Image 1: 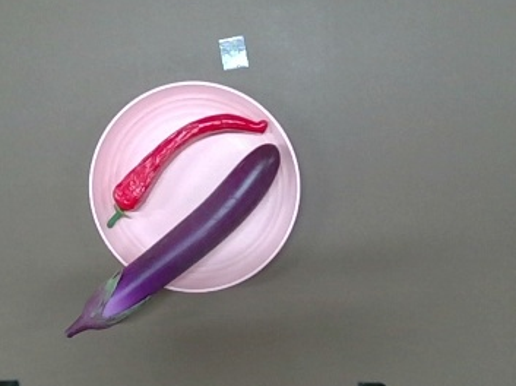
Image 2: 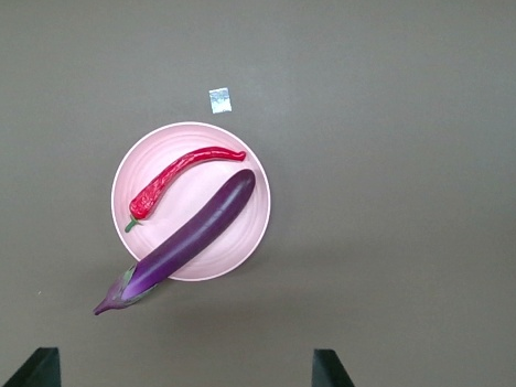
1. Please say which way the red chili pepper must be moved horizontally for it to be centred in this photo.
right
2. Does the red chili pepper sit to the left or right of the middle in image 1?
left
